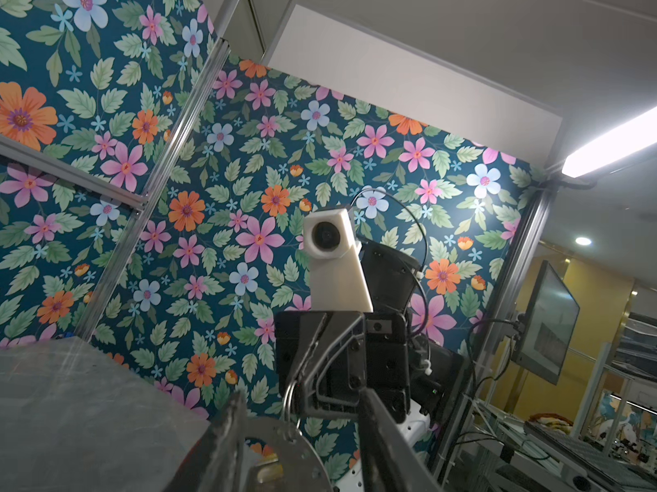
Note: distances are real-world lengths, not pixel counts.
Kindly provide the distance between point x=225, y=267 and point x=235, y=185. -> Approximately 231 mm
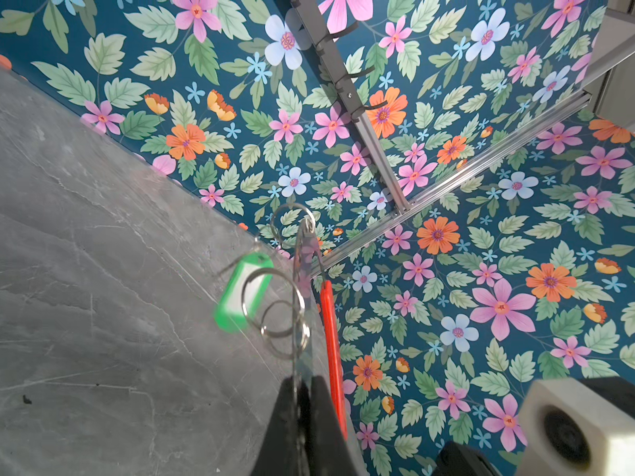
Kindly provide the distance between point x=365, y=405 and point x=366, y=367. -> Approximately 92 mm
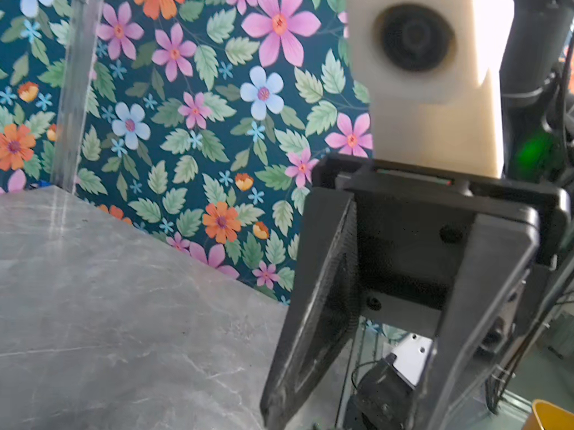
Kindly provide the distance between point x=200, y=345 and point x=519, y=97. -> Approximately 537 mm
